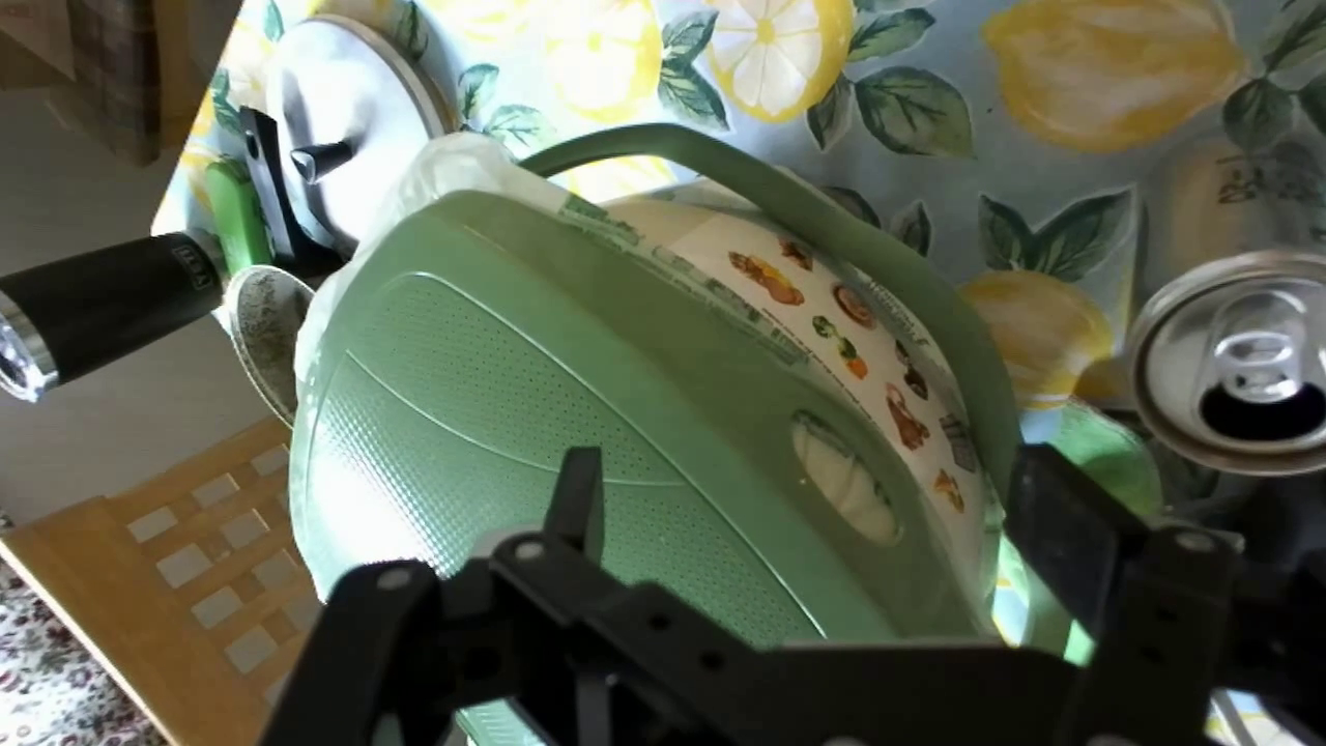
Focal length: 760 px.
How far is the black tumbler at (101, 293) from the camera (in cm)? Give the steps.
Physical size ~ 8.4 cm
Opposite edges: (89, 253), (122, 355)
Size in the image = sqrt((122 - 89)**2 + (355 - 253)**2) = 107 px
Depth = focal length * physical size / size in the image = 760 * 8.4 / 107 = 59.7 cm
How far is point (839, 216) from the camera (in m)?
0.281
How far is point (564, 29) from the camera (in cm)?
39.1
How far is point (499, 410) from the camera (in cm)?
21.7
